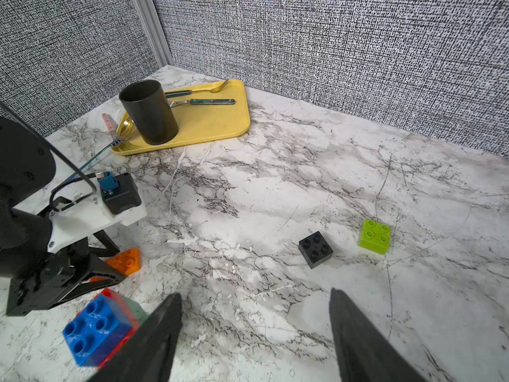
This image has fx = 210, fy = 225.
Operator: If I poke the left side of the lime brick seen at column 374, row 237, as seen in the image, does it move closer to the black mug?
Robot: No
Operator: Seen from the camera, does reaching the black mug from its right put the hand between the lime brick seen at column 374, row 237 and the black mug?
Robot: Yes
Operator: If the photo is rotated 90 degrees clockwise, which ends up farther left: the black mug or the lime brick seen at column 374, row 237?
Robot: The lime brick
